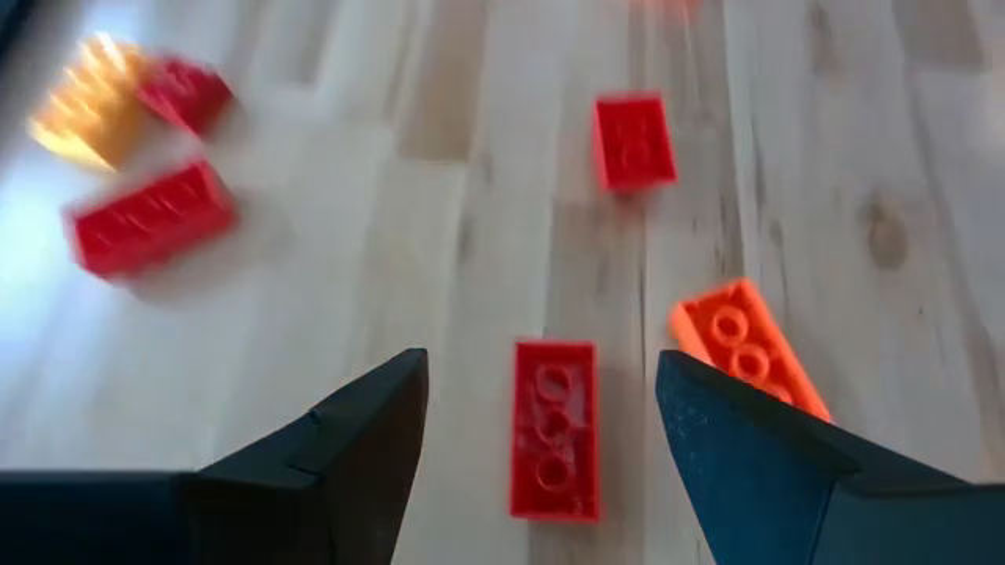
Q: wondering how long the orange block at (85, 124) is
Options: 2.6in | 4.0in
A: 2.6in
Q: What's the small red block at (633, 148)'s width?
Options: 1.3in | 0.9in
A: 1.3in
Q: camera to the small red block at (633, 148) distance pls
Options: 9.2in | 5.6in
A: 9.2in
